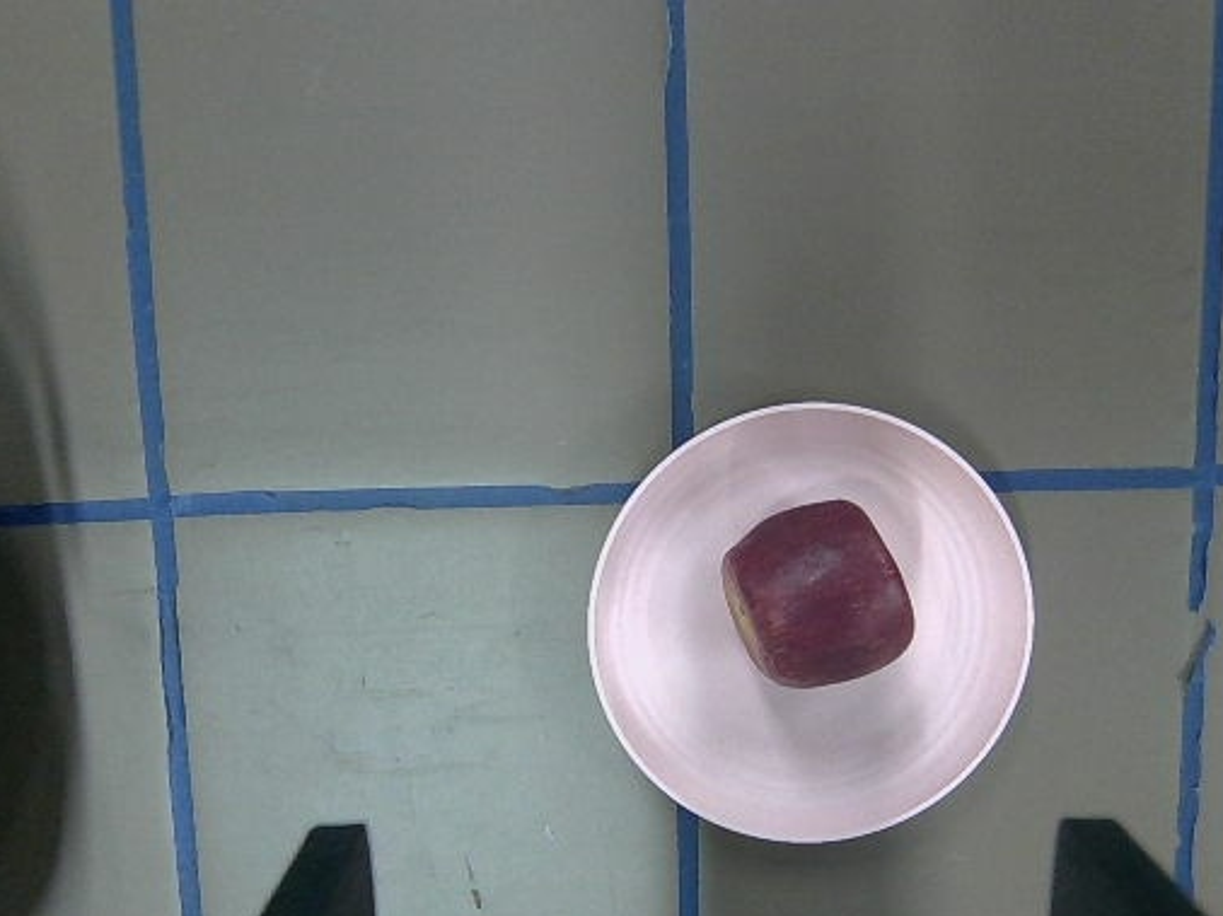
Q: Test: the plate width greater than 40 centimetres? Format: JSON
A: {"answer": false}
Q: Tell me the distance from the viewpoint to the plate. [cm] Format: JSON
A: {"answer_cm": 52.6}
